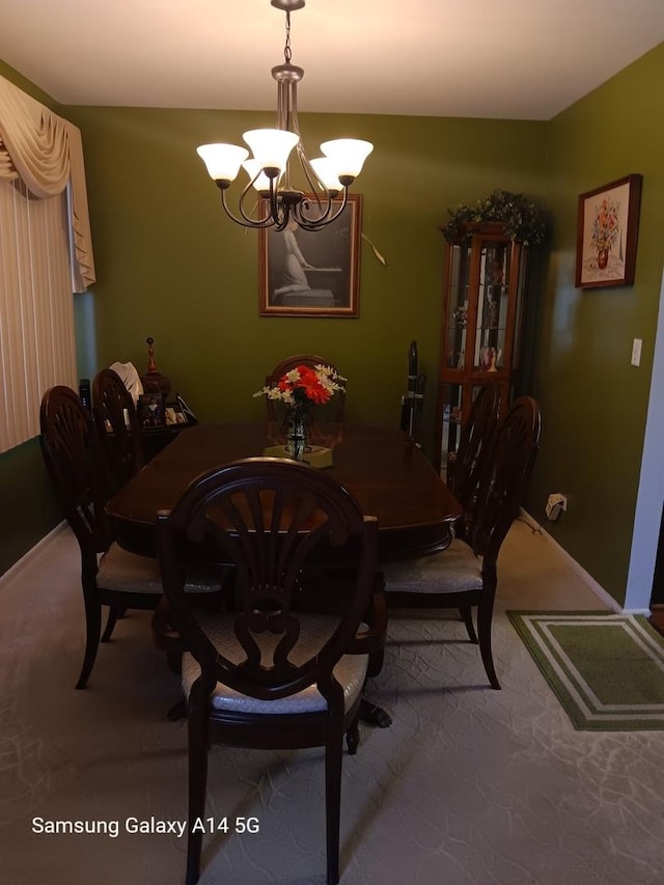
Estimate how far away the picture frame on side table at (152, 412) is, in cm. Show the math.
Endpoints: (151, 392), (151, 427)
Actual size ~ 19.7 cm
Size in the image = 427 - 392 = 35 px
Focal length ~ 660 px
Depth = focal length * actual size / size in the image = 660 * 19.7 / 35 = 371.5 cm
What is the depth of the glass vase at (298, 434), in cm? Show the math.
Endpoints: (297, 407), (297, 461)
Actual size ~ 20.1 cm
Size in the image = 461 - 407 = 54 px
Depth = focal length * actual size / size in the image = 660 * 20.1 / 54 = 245.7 cm
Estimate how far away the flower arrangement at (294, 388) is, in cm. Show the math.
Endpoints: (253, 395), (346, 388)
Actual size ~ 32.7 cm
Size in the image = sqrt((346 - 253)**2 + (395 - 388)**2) = 93 px
Depth = focal length * actual size / size in the image = 660 * 32.7 / 93 = 232.1 cm
